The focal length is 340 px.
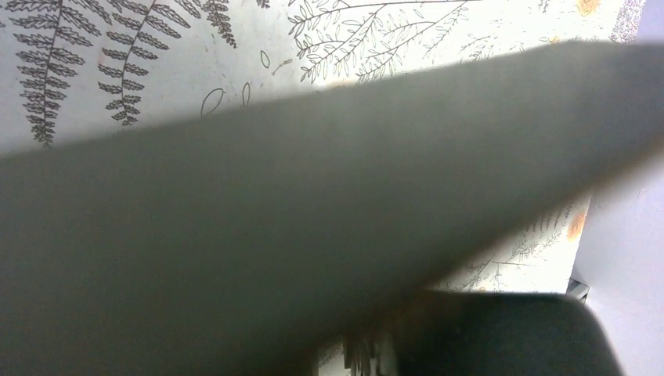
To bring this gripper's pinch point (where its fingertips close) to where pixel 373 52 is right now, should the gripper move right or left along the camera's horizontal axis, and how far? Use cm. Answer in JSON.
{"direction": "right", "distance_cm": 1.8}

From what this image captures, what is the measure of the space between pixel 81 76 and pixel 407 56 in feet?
0.441

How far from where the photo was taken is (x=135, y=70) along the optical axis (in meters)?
0.107

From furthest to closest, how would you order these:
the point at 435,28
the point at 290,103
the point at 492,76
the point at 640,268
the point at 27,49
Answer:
the point at 640,268 → the point at 492,76 → the point at 435,28 → the point at 290,103 → the point at 27,49

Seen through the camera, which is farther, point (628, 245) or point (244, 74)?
point (628, 245)

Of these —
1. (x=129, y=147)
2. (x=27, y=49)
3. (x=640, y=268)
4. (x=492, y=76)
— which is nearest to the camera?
(x=27, y=49)

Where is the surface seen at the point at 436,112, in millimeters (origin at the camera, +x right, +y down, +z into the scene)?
(54, -42, 180)

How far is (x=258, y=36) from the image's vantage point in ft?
0.409

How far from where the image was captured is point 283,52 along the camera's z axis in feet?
0.432

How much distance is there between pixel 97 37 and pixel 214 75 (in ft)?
0.115

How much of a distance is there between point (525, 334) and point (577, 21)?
304 millimetres

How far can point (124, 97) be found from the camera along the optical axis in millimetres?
107

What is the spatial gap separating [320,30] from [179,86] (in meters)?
0.060

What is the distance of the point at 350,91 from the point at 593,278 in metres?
0.473

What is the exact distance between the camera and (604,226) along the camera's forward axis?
415 millimetres

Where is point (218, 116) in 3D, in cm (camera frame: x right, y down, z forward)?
(-4.4, -2.9, 12.8)

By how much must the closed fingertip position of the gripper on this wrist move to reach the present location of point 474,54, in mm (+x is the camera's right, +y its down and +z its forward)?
(81, -98, 45)

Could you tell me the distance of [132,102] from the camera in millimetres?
109

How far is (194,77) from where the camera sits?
11.7 cm

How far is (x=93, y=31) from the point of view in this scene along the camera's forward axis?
9.8 cm

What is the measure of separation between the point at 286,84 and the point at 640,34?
0.368 m

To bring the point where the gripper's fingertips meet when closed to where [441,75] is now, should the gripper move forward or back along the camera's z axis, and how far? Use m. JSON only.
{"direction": "forward", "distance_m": 0.034}

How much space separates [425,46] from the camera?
0.565 feet

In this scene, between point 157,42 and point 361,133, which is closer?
point 157,42

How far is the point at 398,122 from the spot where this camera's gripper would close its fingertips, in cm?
6.5

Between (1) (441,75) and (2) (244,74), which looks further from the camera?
(1) (441,75)

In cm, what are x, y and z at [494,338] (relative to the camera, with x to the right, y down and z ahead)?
(1.5, 1.3, 3.1)
